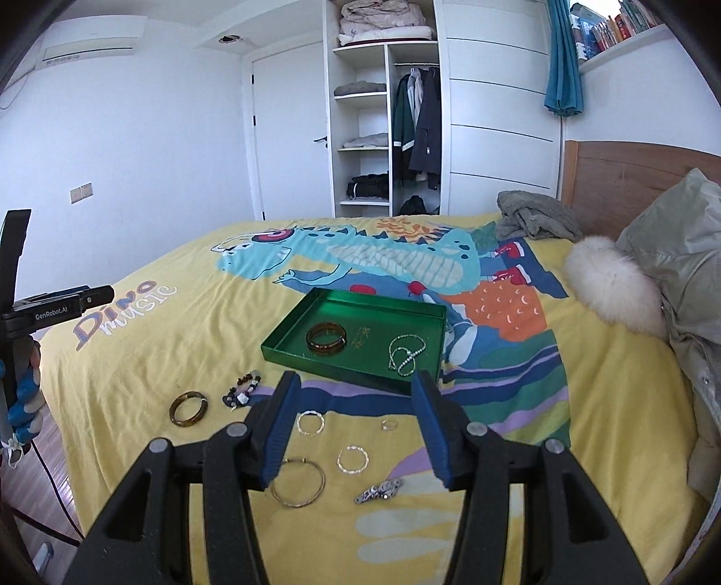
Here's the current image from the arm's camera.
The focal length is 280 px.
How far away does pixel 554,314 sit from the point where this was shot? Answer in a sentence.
Pixel 554,314 lies at roughly 0.42 meters from the camera.

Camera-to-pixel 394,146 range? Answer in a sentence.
The camera depth at pixel 394,146 is 1.53 meters.

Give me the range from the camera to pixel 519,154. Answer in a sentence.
The camera sees pixel 519,154 at a depth of 1.22 meters.

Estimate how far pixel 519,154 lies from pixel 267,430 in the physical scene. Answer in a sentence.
The actual distance between pixel 267,430 and pixel 519,154 is close to 1.75 meters.

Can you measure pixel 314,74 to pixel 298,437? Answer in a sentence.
From pixel 314,74 to pixel 298,437 it is 2.59 meters.

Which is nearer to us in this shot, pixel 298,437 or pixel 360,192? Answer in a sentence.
Looking at pixel 298,437 and pixel 360,192, what sits nearer the lens is pixel 298,437.

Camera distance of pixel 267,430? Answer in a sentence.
From the look of it, pixel 267,430 is 0.08 meters from the camera.

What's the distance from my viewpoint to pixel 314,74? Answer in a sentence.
The distance from the camera to pixel 314,74 is 1.76 meters.

